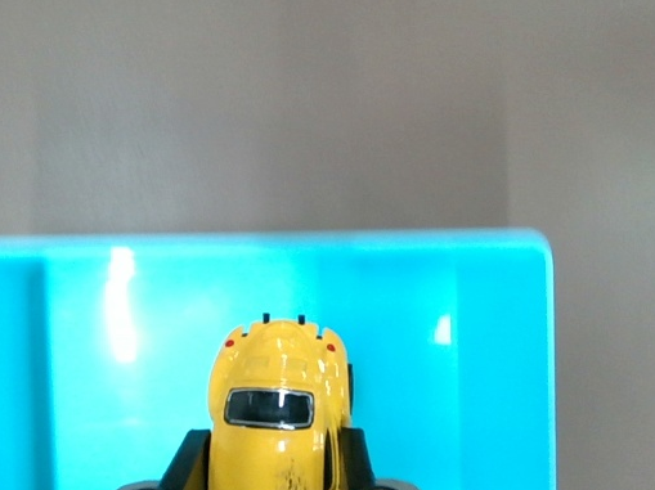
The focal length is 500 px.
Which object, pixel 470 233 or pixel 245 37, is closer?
pixel 245 37

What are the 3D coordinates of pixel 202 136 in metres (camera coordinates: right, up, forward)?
(-0.086, 0.074, 0.344)

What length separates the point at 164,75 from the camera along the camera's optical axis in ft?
1.119

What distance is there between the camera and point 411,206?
1.218 ft

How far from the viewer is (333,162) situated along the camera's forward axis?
361 millimetres

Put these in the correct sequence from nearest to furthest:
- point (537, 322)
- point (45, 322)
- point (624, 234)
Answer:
point (537, 322), point (45, 322), point (624, 234)

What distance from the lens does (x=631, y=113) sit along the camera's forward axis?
1.358 ft

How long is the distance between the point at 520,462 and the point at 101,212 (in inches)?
12.11

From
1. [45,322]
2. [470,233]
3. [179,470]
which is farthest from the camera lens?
[470,233]

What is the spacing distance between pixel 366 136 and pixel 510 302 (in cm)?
15.3

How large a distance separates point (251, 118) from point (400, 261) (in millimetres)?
147

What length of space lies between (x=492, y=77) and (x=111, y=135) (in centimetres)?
28.2

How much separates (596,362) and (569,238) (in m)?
0.101

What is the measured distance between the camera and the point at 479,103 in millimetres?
387

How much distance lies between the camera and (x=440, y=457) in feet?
1.204

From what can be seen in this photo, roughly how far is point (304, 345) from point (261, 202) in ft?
0.669

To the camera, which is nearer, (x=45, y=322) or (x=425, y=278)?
(x=45, y=322)

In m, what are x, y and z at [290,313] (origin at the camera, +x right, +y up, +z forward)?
(-0.026, -0.048, 0.348)

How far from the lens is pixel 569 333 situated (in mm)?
395

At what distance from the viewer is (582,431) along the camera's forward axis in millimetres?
394

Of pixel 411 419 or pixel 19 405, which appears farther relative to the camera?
pixel 411 419

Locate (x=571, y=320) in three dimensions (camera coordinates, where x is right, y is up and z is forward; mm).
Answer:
(191, -60, 395)

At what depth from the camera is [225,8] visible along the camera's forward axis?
35.2cm
